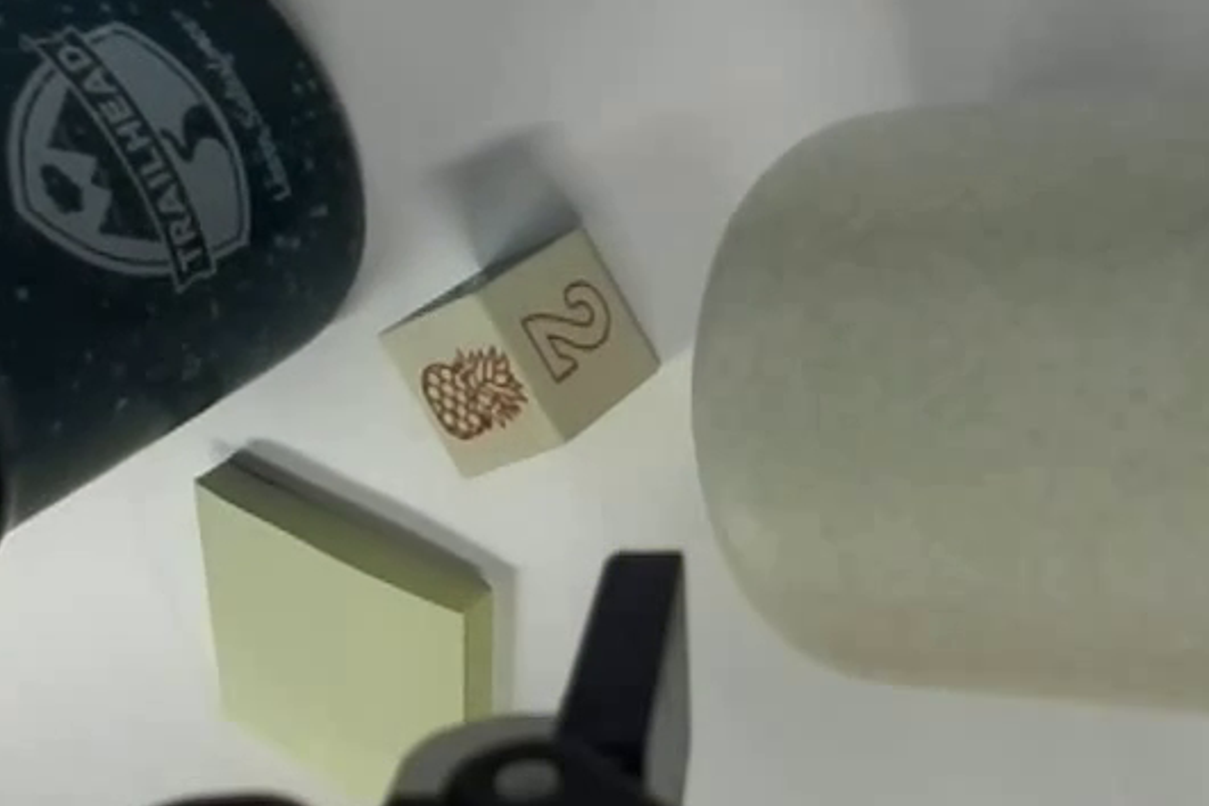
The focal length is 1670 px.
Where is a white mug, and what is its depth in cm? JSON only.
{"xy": [1160, 401], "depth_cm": 16.8}
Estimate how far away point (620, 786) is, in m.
0.114
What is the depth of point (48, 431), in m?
0.270
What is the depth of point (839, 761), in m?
0.337
